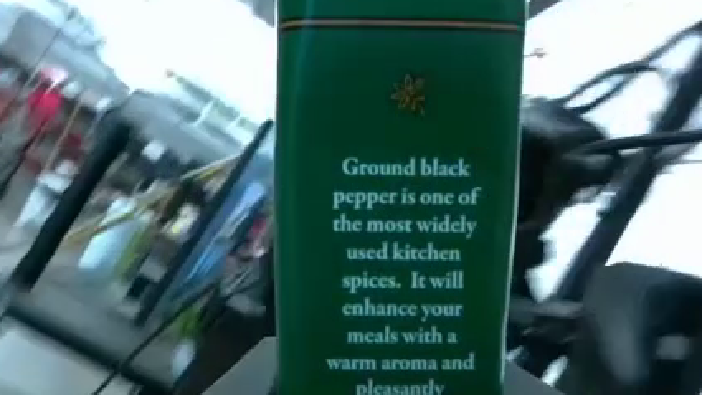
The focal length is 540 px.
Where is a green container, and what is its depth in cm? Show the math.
Pixel: (398, 30)
Edge pixels: (278, 259), (509, 259)
Size in pixels = 509 - 278 = 231 px
Physical size ≈ 3.1 cm
Distance from the camera = focal length * physical size / size in pixels = 540 * 3.1 / 231 = 7.2 cm
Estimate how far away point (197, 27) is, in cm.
436.5
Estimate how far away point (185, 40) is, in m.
4.39
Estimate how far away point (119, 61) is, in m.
4.44
